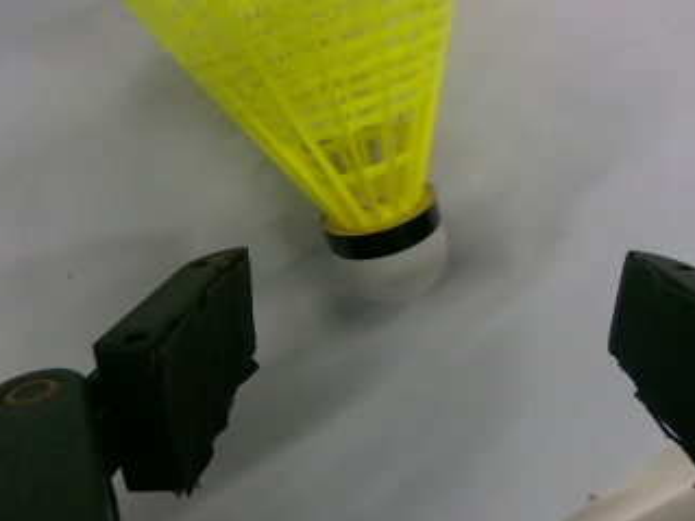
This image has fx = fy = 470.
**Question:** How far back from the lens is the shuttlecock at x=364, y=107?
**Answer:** 8.7 centimetres

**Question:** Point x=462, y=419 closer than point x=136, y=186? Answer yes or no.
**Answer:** No

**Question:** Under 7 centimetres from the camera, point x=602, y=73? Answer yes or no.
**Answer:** No

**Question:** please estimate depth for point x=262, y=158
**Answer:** 11.9 centimetres

